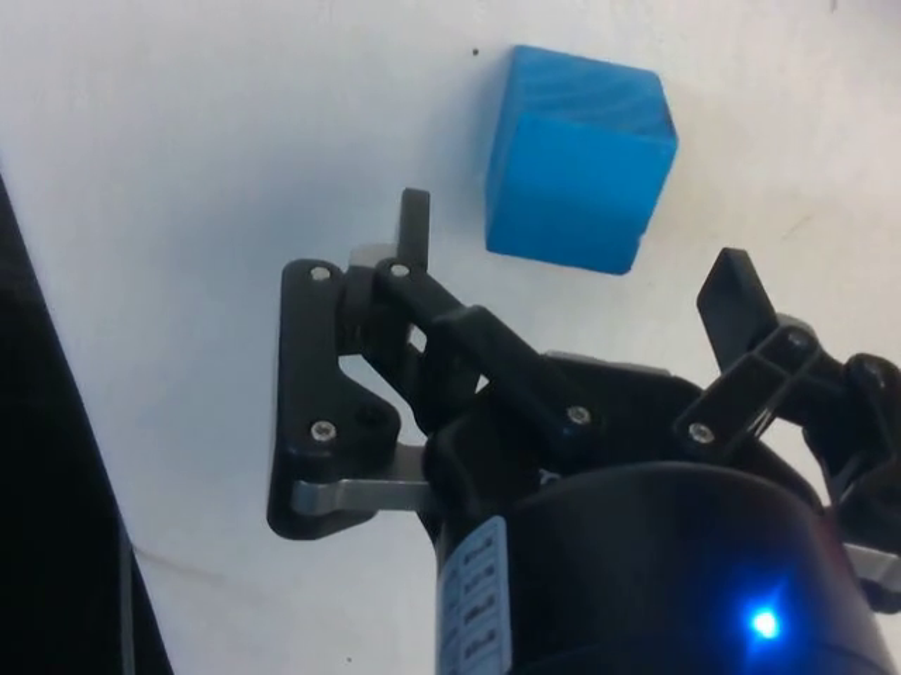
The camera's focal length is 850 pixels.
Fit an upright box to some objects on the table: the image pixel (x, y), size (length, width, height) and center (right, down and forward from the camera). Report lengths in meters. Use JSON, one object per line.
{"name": "blue wooden cube", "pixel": [584, 151], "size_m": [0.050, 0.050, 0.050], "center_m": [0.039, -0.060, 0.285]}

